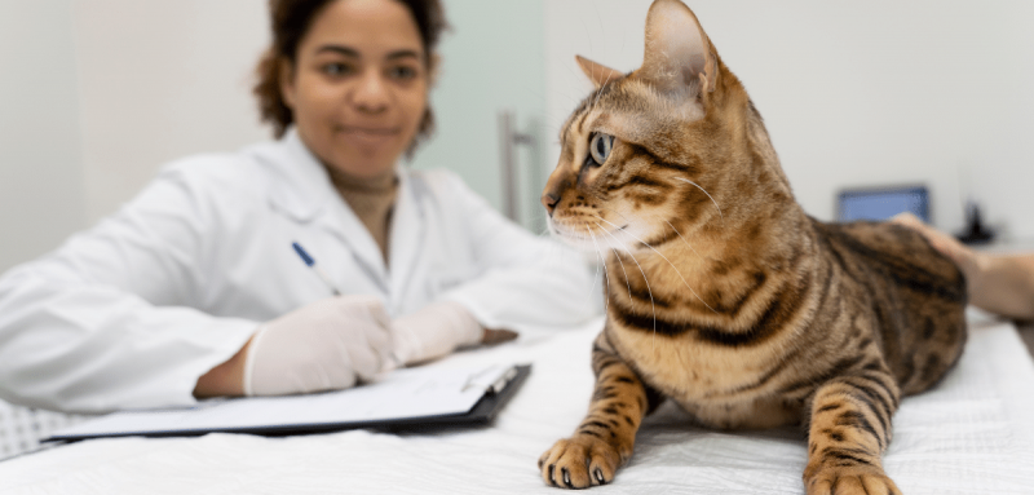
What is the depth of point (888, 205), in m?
0.813
